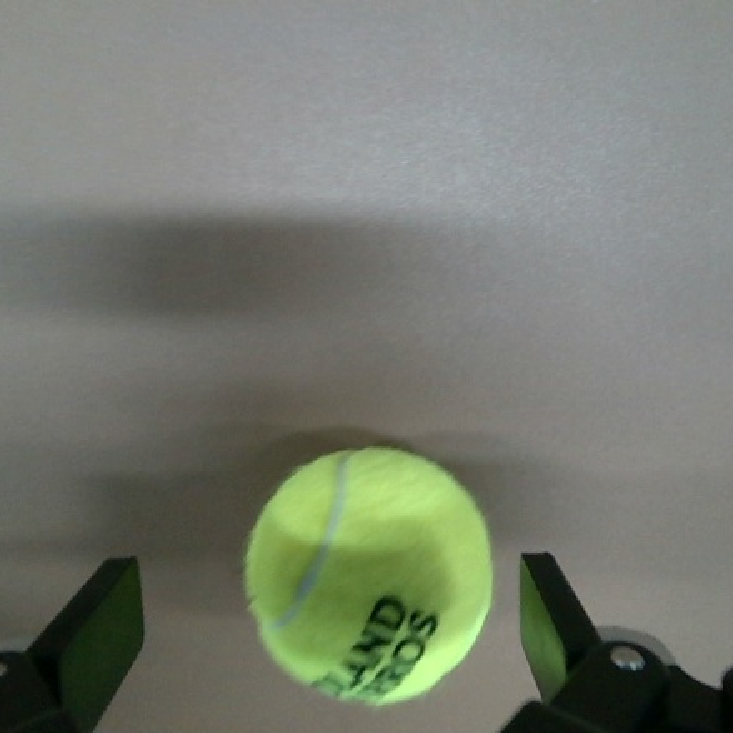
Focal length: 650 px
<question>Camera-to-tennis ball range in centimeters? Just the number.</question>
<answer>15.6</answer>
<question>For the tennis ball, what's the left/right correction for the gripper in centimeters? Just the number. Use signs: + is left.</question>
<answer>-0.9</answer>
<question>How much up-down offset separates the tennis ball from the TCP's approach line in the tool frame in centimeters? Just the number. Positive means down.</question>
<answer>-0.5</answer>
